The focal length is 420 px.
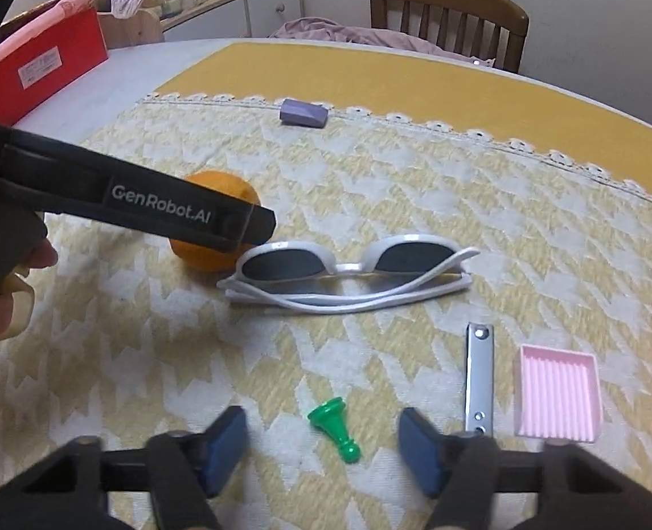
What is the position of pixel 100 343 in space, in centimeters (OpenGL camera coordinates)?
(-12.2, -4.0, -20.4)

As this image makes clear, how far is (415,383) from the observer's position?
0.182m

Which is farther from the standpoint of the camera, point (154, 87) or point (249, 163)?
point (154, 87)

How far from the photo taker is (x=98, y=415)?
0.175m

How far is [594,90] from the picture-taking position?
3.026ft

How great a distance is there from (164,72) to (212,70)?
0.083 metres

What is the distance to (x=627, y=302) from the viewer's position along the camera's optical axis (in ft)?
0.681

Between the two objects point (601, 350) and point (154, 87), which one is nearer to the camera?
point (601, 350)

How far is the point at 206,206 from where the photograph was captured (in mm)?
139

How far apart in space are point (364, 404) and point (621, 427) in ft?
0.422

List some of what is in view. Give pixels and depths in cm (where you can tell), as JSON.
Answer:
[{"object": "small green pawn", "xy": [334, 430], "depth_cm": 16.2}, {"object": "orange", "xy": [220, 185]}, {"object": "pink ribbed tray", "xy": [559, 390], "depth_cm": 17.0}, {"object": "nail clipper", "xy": [479, 379], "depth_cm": 17.5}]

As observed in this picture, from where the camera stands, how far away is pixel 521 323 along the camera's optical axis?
0.202m

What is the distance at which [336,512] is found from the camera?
0.472 feet

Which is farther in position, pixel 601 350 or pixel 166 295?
pixel 166 295

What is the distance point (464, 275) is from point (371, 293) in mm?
50

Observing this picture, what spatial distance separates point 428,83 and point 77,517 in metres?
0.445

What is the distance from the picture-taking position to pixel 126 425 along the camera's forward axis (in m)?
0.171

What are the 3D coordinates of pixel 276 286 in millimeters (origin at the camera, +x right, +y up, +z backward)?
(-25, -10, -211)
